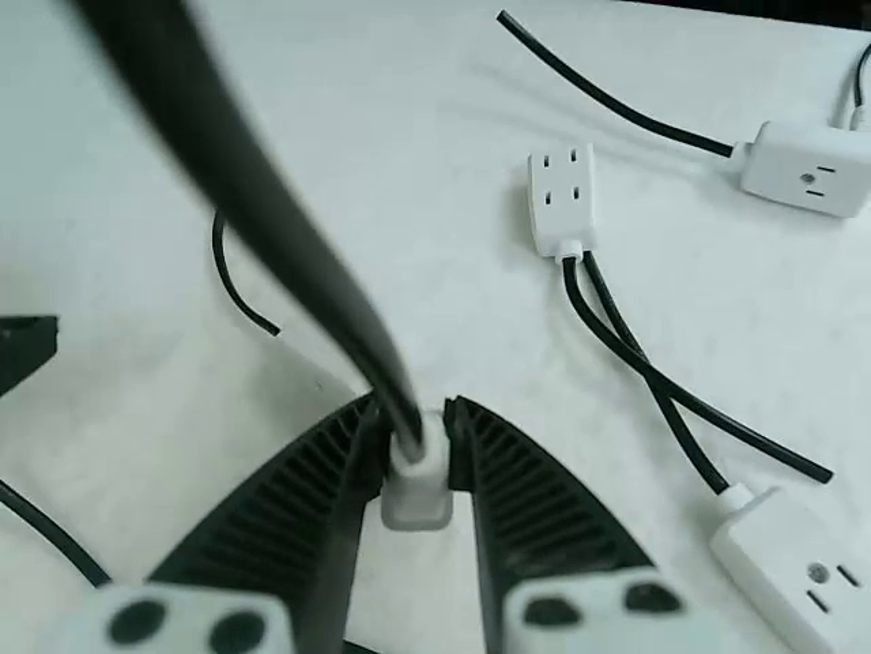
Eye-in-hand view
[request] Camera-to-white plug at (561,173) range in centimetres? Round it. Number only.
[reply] 26
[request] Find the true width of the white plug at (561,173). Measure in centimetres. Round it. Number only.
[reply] 3
